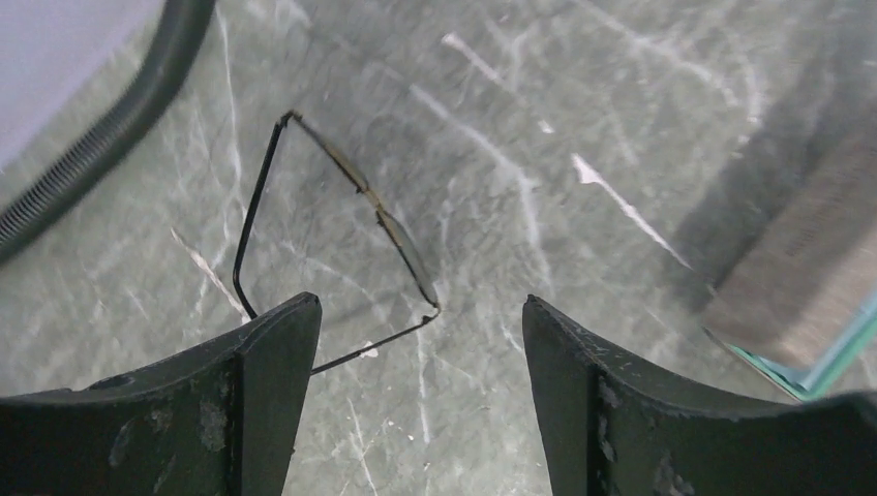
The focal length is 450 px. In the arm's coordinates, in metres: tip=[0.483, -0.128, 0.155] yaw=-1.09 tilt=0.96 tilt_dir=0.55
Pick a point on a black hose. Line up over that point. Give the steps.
Black hose: pixel (98, 150)
Spot straight below the gripper: (450, 293)
Offset right in the image ≈ -0.229 m
Offset up in the image ≈ 0.091 m
Image right, in the arm's axes = (cos(yaw), sin(yaw)) = (cos(-1.09), sin(-1.09)) = (0.462, -0.887)
Image up, in the arm's axes = (-sin(yaw), cos(yaw)) = (0.887, 0.462)
Move = offset right * image right + offset up * image up = -0.229 * (0.462, -0.887) + 0.091 * (0.887, 0.462) = (-0.025, 0.245) m
Target = tip + move = (0.483, -0.128) + (-0.025, 0.245) = (0.458, 0.117) m
Distance to move = sqrt((-0.025)^2 + 0.245^2) = 0.246 m
Lined up already (within 0.02 m)? 0.246 >= 0.02, so no
